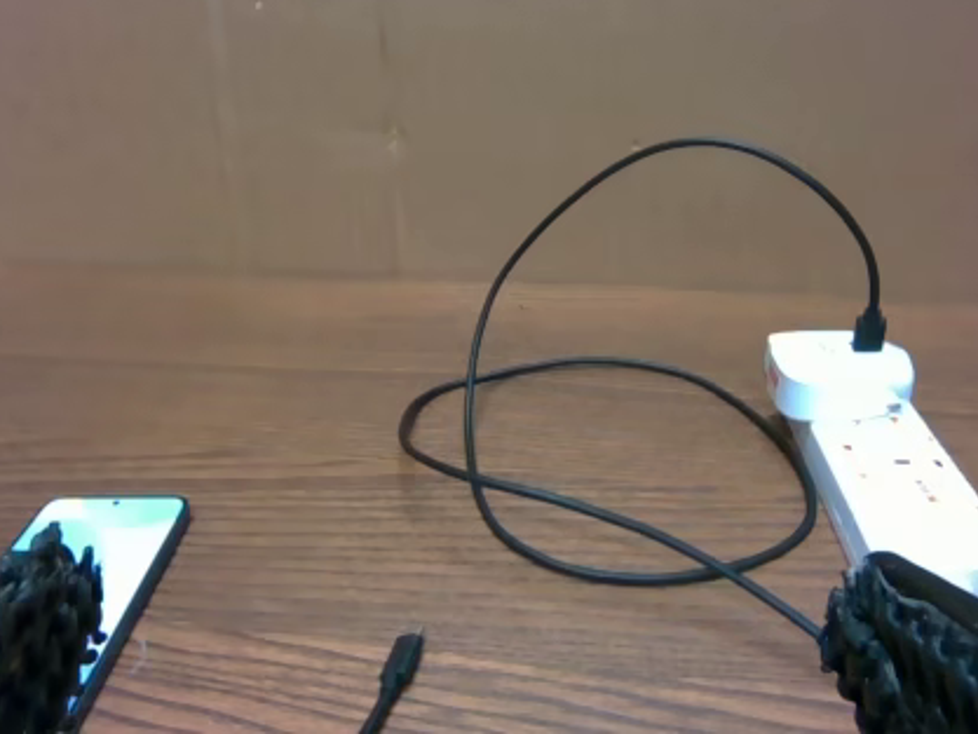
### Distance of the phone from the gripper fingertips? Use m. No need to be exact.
0.32m from the fingertips.

